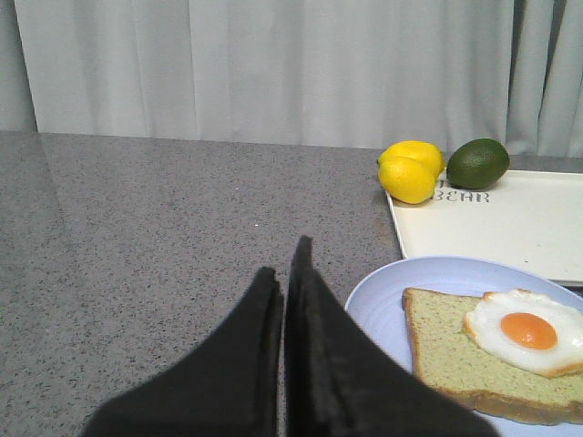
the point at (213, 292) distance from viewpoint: 16.8 inches
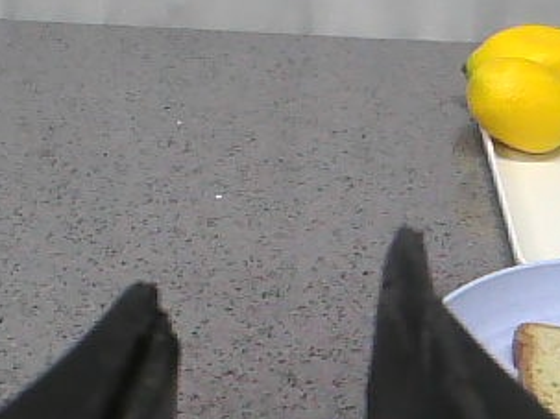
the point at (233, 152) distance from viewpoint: 23.1 inches
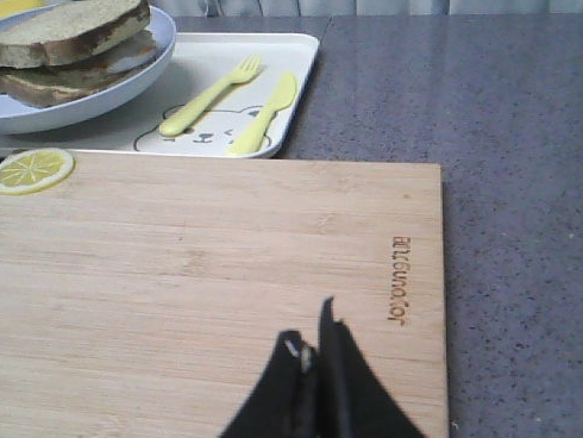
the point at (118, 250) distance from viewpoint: 14.0 inches
